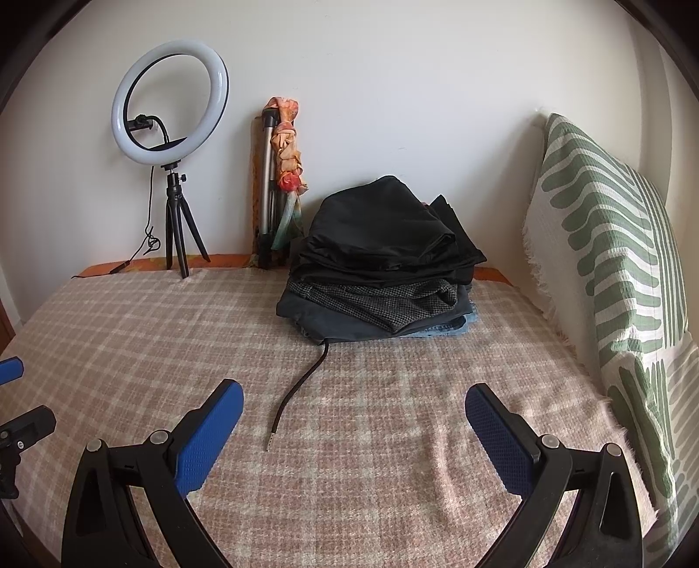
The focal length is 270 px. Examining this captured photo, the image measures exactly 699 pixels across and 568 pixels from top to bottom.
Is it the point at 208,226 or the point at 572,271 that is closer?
the point at 572,271

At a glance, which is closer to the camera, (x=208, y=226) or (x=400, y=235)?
(x=400, y=235)

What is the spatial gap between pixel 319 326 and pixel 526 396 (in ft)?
0.918

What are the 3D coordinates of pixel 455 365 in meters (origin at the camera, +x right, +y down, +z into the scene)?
(0.133, 0.080, 0.322)

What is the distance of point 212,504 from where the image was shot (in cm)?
15.6

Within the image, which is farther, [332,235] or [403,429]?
[332,235]

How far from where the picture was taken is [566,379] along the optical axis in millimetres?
293

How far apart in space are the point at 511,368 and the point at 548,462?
317 mm

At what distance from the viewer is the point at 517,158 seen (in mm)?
456

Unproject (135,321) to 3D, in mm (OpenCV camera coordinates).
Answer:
(-354, 30, 335)

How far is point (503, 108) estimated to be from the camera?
1.293 ft

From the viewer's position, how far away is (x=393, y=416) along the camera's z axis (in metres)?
0.256

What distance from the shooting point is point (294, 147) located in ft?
1.297

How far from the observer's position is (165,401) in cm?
23.3

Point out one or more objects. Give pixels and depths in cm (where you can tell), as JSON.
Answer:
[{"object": "small tripod", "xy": [171, 104]}, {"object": "orange scarf", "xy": [279, 174], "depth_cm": 42.1}, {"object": "green-and-white striped pillow", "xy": [612, 244]}, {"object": "black drawstring", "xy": [297, 386], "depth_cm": 27.7}]

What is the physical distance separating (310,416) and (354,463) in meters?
0.066

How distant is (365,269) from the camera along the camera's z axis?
31.4cm

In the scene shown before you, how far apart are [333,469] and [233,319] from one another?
25.9cm
